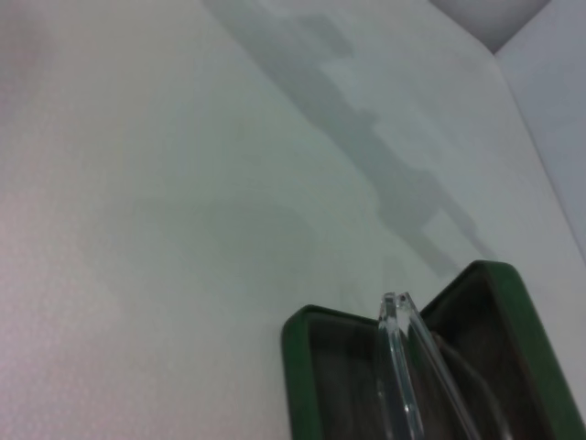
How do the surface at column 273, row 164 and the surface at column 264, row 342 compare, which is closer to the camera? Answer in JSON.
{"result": "surface at column 264, row 342"}

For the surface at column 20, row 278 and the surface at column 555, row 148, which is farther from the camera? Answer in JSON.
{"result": "surface at column 555, row 148"}

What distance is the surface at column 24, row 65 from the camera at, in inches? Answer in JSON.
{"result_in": 9.4}

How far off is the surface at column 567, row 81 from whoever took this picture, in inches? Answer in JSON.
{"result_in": 23.3}

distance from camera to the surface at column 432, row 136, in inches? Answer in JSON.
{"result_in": 18.1}

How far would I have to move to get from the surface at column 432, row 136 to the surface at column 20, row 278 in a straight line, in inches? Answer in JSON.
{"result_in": 13.9}

